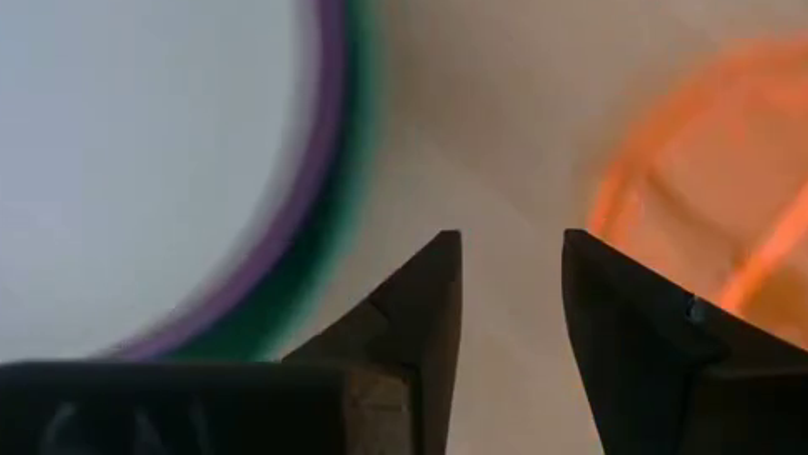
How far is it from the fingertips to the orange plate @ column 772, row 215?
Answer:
6.2 inches.
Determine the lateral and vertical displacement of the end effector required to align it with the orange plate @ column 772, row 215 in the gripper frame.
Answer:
4.6 inches right, then 1.7 inches down.
